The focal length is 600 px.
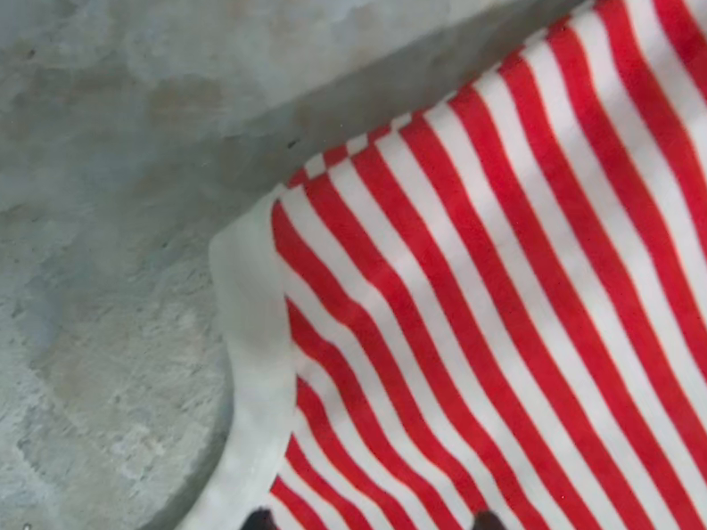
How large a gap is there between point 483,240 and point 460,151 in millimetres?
18

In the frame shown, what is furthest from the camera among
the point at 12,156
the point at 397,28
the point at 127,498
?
the point at 127,498

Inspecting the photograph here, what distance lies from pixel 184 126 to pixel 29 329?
0.061 meters

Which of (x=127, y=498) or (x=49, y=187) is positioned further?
(x=127, y=498)

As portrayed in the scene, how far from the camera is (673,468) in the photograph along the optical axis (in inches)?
5.14

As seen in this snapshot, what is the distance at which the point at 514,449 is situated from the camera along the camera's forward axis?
5.31 inches

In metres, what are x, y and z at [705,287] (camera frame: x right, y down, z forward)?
(0.069, 0.004, 0.116)

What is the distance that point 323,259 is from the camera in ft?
0.417

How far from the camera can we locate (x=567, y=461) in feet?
0.440

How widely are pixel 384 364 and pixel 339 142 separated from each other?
0.046m

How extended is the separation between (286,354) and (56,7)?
0.271ft

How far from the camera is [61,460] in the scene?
0.513 feet

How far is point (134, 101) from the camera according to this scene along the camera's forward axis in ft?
0.401

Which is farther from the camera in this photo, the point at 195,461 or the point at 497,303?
the point at 195,461

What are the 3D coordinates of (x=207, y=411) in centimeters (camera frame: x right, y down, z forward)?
(-3.4, 3.1, 14.5)

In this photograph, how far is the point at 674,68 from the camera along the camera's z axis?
0.103 metres

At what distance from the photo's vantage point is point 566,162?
112 mm

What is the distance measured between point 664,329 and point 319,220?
0.237 ft

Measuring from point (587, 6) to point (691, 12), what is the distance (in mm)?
18

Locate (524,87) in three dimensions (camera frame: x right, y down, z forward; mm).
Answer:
(32, -31, 108)

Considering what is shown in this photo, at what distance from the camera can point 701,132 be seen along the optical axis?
106mm

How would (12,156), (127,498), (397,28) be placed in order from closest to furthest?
(397,28) → (12,156) → (127,498)
